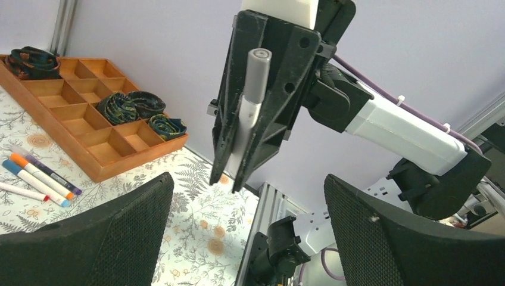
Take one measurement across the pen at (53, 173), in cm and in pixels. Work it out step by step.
Actual span ≈ 15.0 cm
Edge pixels: (11, 145), (81, 193)
Span in the image = √((81 - 11)² + (193 - 145)²) = 85 px
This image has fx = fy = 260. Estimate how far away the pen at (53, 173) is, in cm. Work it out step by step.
Depth = focal length · actual span / span in the image = 260 · 15.0 / 85 = 45.9 cm
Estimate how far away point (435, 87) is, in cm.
62.2
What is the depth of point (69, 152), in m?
0.50
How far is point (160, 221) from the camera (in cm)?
12.7
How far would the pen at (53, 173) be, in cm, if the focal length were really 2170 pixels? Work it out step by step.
Depth = focal length · actual span / span in the image = 2170 · 15.0 / 85 = 382.9 cm
